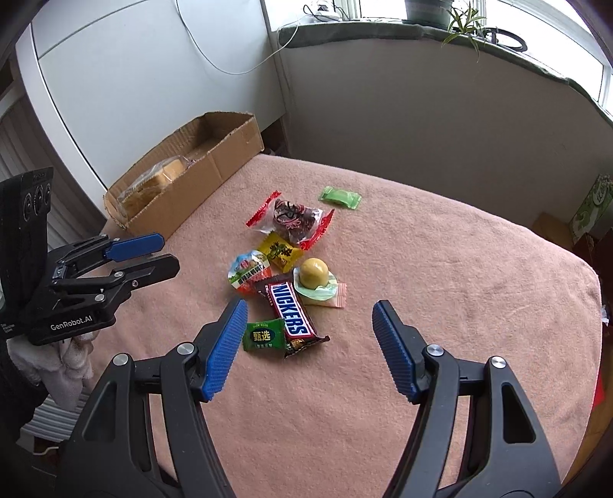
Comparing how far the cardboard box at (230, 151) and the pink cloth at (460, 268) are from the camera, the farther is the cardboard box.
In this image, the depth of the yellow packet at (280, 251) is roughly 23.2 cm.
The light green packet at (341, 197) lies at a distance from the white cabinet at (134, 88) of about 46.4 cm.
